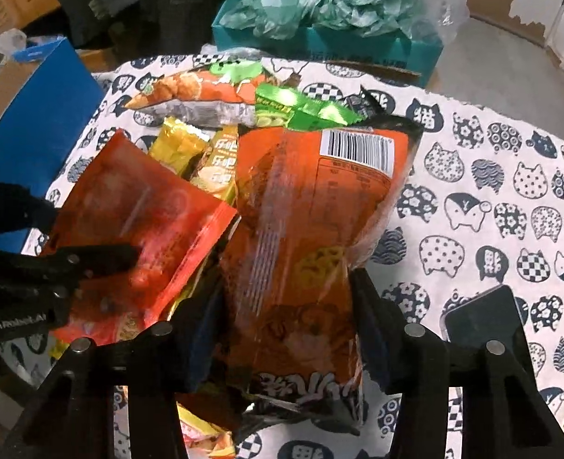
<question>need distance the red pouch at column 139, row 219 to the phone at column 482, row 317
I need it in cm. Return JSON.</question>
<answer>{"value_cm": 25.9}</answer>
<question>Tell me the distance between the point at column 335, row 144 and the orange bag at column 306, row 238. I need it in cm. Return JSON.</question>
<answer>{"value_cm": 4.2}</answer>
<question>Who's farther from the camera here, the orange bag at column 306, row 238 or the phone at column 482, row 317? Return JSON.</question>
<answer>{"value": "phone"}</answer>
